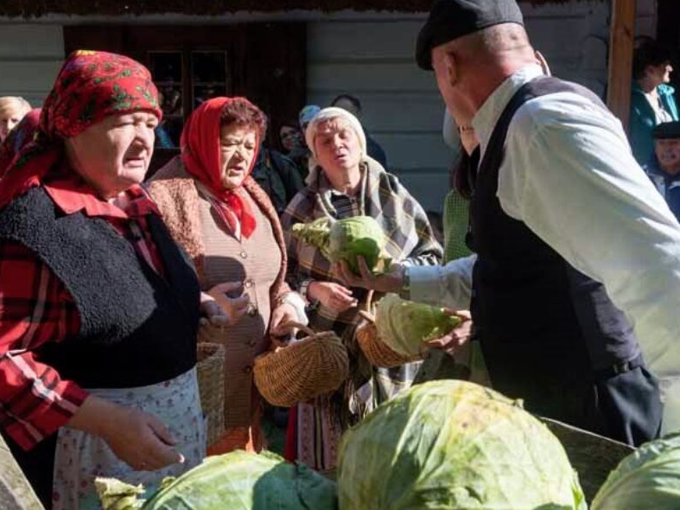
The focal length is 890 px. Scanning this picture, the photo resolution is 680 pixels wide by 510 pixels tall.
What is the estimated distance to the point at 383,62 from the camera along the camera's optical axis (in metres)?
7.72

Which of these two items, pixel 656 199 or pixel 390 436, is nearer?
pixel 390 436

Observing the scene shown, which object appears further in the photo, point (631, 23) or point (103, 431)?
point (631, 23)

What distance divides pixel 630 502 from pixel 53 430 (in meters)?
1.37

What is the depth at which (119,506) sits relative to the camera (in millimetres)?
1230

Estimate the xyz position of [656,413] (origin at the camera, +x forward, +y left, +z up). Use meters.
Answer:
(2.06, -0.72, -0.36)

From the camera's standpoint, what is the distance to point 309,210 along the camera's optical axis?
159 inches

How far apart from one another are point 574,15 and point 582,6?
10cm

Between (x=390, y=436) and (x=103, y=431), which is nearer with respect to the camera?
(x=390, y=436)

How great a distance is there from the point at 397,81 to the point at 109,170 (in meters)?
5.80

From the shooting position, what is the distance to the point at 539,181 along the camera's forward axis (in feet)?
5.84

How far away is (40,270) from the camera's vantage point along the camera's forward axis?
1995 mm

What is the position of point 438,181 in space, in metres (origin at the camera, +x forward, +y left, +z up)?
(7.90, -0.87, 0.65)

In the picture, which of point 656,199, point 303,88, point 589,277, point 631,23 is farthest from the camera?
point 303,88

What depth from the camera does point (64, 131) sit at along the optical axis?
215 cm

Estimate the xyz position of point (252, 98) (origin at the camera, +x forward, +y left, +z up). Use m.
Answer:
(7.72, 0.76, 1.35)

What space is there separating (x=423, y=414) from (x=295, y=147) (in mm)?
6140

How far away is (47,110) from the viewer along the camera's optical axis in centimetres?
220

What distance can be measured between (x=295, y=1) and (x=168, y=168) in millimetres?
3892

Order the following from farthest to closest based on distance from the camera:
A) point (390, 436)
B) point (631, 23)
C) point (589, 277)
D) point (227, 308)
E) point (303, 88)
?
point (303, 88) > point (631, 23) > point (227, 308) > point (589, 277) > point (390, 436)

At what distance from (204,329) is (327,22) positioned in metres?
5.55

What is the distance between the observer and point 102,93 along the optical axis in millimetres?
2119

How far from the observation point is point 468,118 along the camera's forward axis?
221 cm
